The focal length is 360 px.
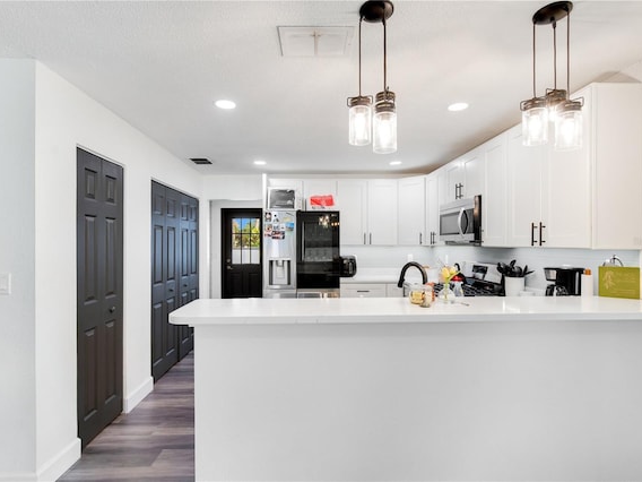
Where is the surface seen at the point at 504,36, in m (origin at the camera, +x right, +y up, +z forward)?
(0.89, 0.99, 1.79)

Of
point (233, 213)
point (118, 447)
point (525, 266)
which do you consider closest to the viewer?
point (118, 447)

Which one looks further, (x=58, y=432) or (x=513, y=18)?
(x=58, y=432)

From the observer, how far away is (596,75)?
2221mm

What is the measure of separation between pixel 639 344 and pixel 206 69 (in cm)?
267

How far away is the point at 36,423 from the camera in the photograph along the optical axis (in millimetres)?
1948

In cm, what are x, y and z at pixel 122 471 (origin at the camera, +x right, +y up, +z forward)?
(-121, -140, 217)

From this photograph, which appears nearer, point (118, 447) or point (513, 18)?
point (513, 18)

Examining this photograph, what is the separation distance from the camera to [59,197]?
2136mm

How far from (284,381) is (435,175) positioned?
11.4 feet

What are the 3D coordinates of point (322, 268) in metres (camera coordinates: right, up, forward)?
(0.02, -0.36, 4.74)

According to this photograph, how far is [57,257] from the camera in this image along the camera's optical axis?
2115mm

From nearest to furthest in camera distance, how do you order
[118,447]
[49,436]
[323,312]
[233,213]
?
[323,312], [49,436], [118,447], [233,213]

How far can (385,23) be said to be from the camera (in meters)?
1.65

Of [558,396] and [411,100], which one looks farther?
[411,100]

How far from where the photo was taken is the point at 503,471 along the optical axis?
1.77m

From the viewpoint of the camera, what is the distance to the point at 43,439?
78.3 inches

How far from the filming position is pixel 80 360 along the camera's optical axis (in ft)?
7.70

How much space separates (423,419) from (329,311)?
706 mm

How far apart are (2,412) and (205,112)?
88.5 inches

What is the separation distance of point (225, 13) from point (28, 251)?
1.63m

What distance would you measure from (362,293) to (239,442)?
315 centimetres

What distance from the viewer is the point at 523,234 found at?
2.76m
